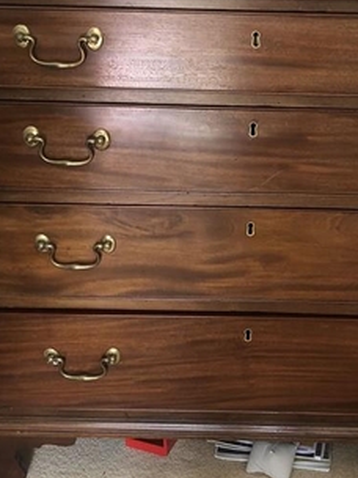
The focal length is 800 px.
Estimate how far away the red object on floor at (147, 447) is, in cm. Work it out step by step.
Endpoints: (125, 444), (174, 446)
Physical size ≈ 9.7 cm
Apparent size = √((174 − 125)² + (446 − 444)²) = 49 px
Distance from the camera = focal length × physical size / apparent size = 800 × 9.7 / 49 = 158.4 cm
